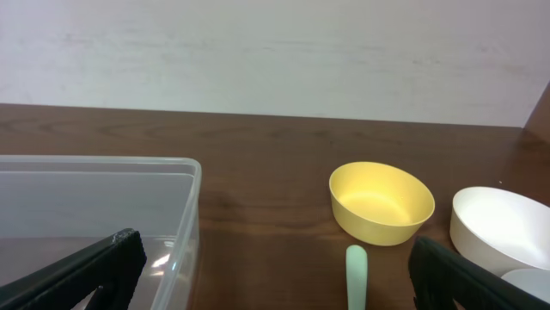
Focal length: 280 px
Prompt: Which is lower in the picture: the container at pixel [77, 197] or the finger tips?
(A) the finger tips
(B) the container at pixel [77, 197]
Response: A

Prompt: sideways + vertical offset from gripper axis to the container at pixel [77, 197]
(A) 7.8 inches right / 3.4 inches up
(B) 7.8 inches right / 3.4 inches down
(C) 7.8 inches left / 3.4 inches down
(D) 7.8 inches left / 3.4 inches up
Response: C

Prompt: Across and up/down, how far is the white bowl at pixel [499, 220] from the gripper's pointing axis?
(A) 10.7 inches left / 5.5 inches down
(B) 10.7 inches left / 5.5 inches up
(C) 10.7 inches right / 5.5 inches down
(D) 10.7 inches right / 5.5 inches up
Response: C

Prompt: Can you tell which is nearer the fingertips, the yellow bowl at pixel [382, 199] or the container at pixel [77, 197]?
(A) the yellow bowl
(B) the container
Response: B

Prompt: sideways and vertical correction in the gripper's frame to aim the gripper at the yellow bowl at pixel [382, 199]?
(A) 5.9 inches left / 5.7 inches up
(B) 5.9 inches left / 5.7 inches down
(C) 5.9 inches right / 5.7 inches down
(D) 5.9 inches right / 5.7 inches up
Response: C

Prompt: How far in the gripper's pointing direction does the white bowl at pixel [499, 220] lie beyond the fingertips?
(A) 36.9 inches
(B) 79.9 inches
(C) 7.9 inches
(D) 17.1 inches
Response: C

